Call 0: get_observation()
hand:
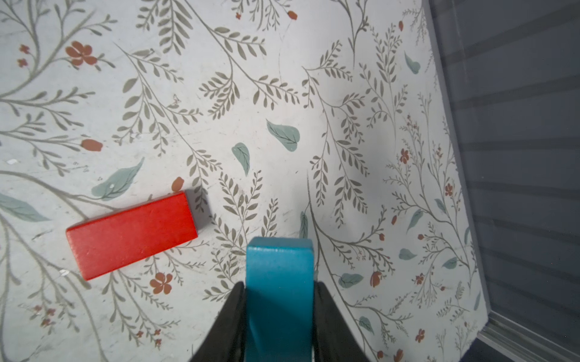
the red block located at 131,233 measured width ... 29 mm
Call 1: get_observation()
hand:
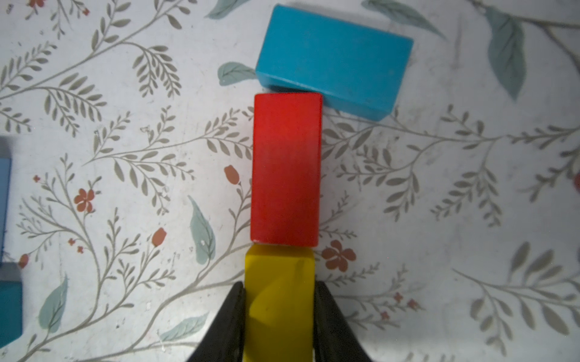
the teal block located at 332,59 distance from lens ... 85 mm
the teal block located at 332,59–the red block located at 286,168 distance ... 47 mm
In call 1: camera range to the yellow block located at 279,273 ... 82 mm
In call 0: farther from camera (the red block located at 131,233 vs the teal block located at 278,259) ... the red block
